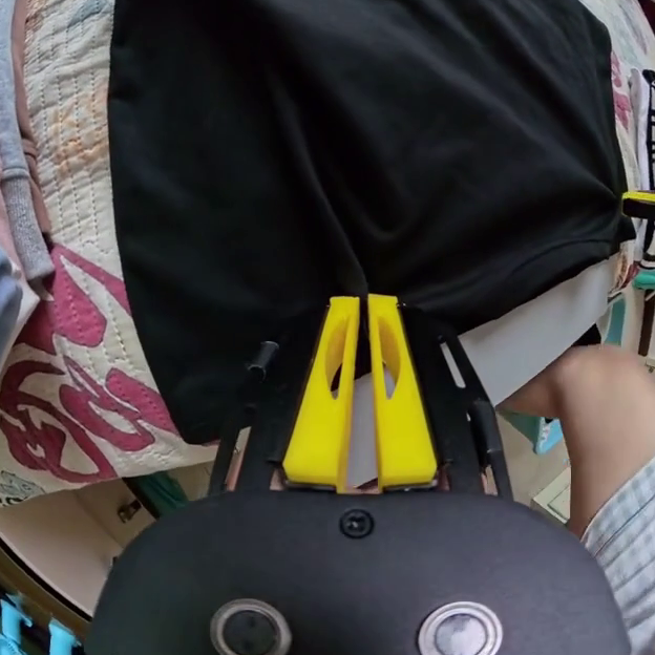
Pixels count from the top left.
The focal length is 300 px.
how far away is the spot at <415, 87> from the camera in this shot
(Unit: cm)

The spot at <415, 87> is at a depth of 15.9cm.

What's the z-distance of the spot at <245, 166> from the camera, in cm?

The spot at <245, 166> is at a depth of 16.7cm.

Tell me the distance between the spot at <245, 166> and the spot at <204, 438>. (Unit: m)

The spot at <245, 166> and the spot at <204, 438> sit about 0.187m from each other.

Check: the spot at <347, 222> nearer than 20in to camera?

Yes.

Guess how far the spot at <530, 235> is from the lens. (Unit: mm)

The spot at <530, 235> is at a depth of 231mm.

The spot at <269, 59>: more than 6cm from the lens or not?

Yes.

